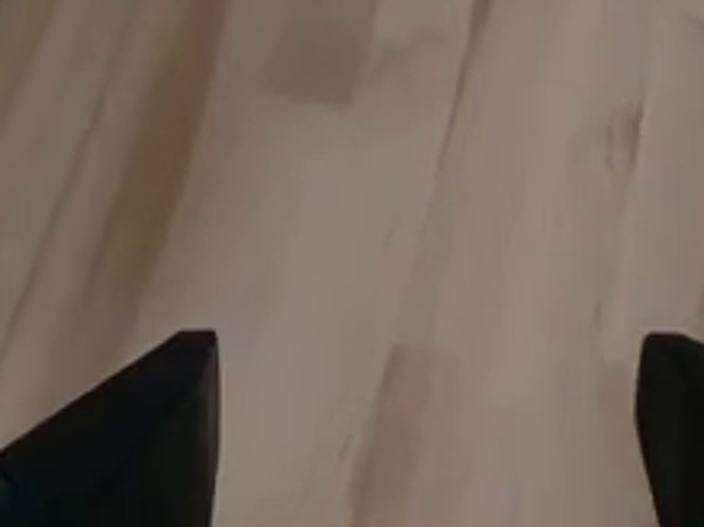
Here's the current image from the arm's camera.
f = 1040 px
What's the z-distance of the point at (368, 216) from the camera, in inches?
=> Approx. 19.1 inches.
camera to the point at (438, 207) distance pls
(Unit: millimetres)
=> Approx. 489 millimetres.
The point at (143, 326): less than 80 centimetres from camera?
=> Yep.
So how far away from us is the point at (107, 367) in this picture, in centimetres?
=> Approx. 45.2 centimetres.
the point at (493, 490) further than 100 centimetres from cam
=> Nope.
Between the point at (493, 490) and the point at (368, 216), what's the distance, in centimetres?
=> Approx. 13.4 centimetres.
